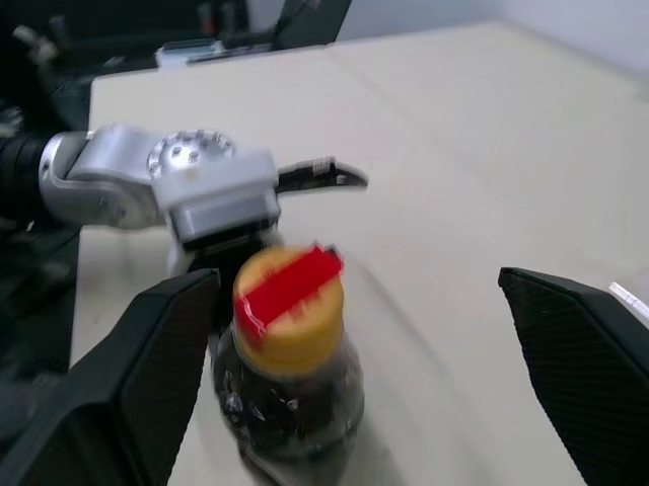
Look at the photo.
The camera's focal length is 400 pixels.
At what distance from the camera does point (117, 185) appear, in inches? 9.2
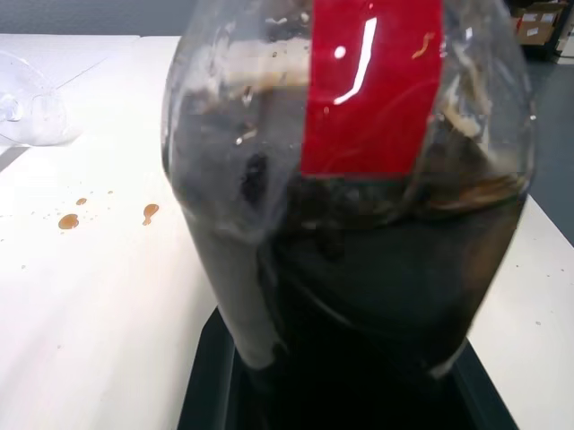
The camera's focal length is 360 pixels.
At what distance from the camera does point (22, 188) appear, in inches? 9.4
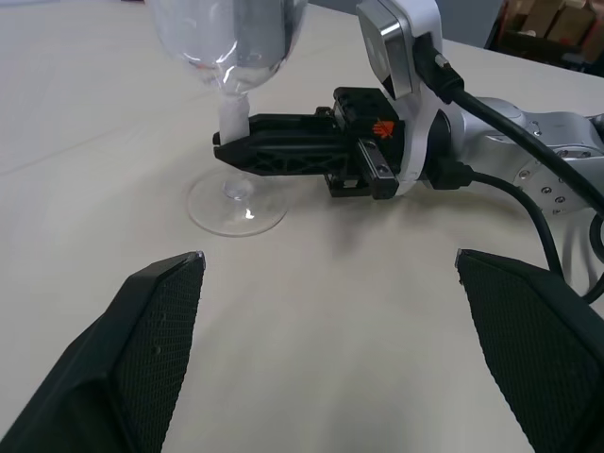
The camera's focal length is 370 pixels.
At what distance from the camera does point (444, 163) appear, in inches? 8.5
